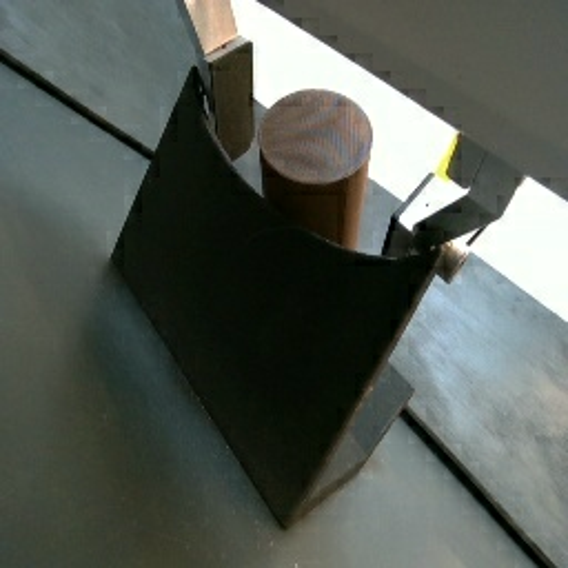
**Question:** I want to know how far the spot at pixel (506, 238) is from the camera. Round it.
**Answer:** 18in

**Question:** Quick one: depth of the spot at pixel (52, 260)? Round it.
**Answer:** 5in

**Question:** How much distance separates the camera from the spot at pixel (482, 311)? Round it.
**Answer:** 14in

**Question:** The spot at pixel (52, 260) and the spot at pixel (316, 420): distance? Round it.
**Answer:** 4in

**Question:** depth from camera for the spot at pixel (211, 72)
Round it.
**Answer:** 5in

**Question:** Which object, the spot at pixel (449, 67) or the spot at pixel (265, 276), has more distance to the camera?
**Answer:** the spot at pixel (265, 276)

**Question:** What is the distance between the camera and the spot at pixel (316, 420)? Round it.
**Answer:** 4in

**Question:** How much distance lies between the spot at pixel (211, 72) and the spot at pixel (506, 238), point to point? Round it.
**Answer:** 18in

